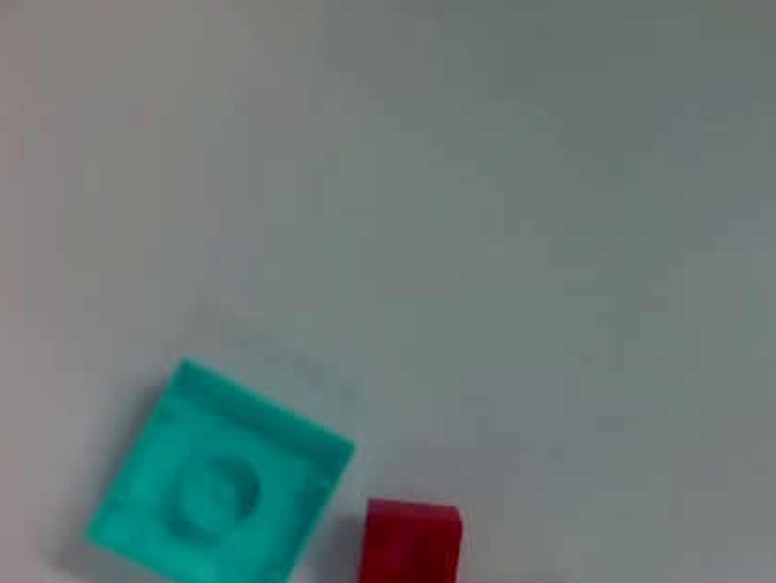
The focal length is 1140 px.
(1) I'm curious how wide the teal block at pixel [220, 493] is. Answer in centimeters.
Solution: about 3.1 centimeters
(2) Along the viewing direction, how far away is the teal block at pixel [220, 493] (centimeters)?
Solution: about 18.2 centimeters
